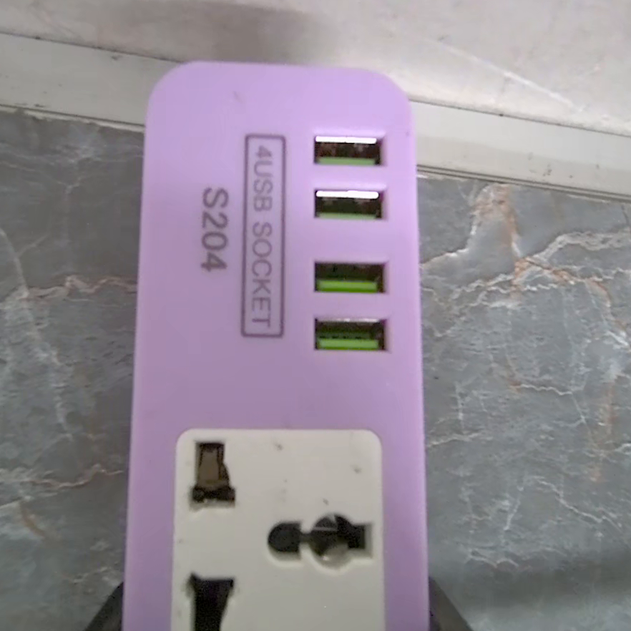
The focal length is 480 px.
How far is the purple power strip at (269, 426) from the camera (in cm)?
7.8
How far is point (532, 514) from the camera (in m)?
0.115
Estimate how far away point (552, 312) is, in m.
0.123
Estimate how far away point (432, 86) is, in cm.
12.9
